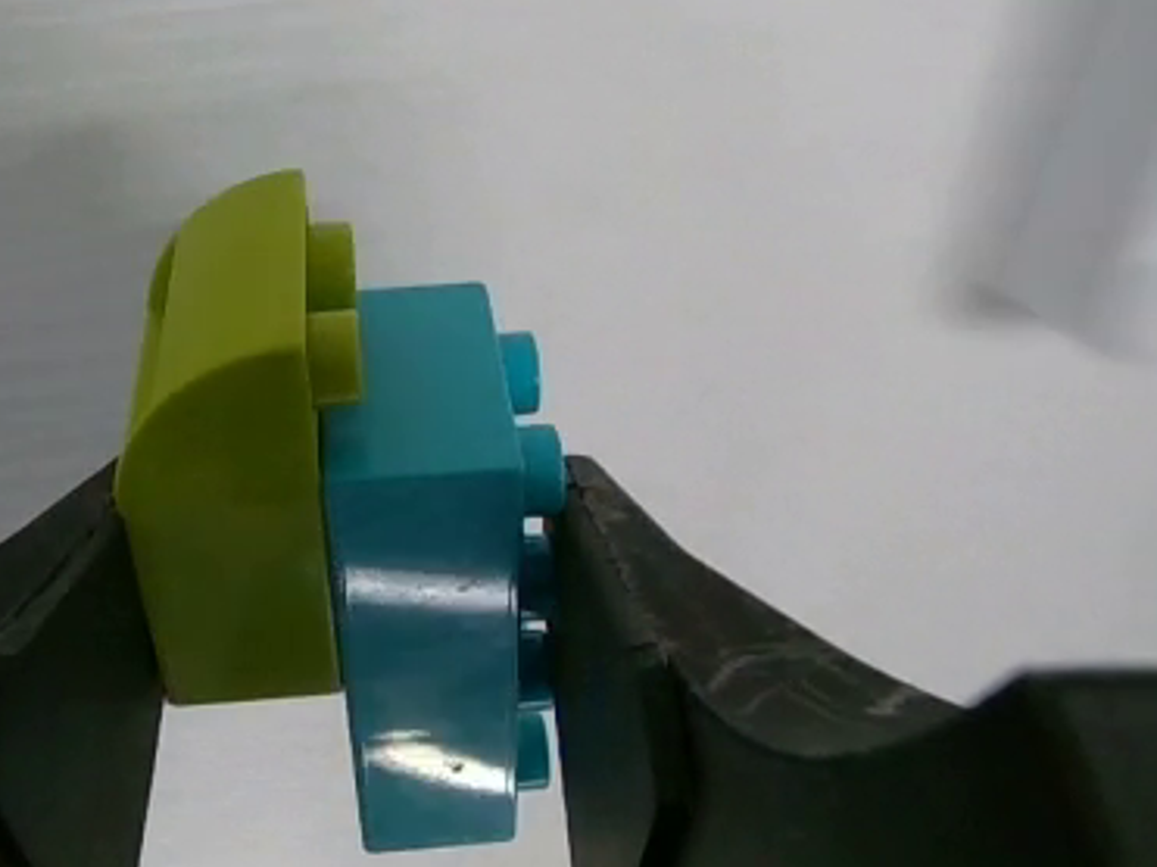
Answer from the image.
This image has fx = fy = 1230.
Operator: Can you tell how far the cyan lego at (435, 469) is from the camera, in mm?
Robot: 116 millimeters
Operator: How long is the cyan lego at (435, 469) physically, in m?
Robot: 0.067 meters
